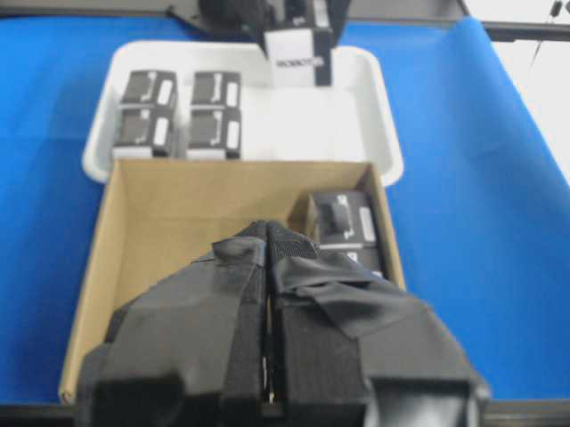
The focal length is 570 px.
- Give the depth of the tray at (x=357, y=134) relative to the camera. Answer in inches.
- ~24.4 inches
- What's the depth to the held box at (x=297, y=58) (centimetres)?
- ~40.8 centimetres
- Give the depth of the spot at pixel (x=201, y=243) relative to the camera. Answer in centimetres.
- ~49.9 centimetres
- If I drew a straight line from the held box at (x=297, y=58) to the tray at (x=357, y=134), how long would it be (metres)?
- ~0.226 metres
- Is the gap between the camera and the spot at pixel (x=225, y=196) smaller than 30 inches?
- Yep
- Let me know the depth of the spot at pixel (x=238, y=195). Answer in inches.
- ~19.7 inches
